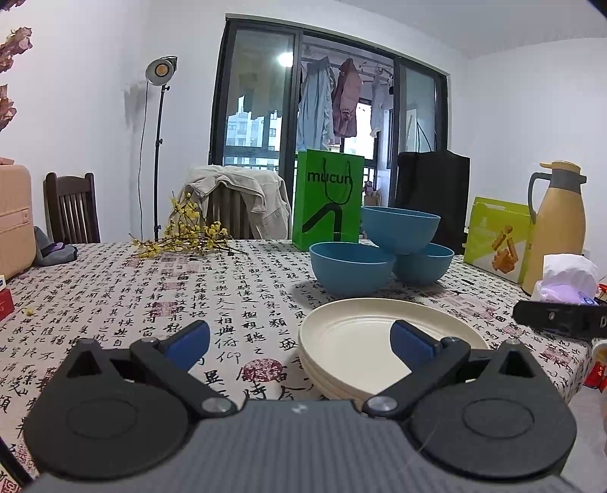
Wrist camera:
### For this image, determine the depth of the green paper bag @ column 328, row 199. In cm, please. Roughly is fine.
It's roughly 78 centimetres from the lens.

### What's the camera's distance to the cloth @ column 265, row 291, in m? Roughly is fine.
It's 0.50 metres away.

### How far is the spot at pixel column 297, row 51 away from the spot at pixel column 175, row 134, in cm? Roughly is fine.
The distance is about 133 centimetres.

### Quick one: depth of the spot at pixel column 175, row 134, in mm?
The camera is 1780 millimetres from the spot at pixel column 175, row 134.

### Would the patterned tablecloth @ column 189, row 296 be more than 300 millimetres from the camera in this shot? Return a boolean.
True

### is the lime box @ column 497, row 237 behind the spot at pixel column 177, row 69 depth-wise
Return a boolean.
False

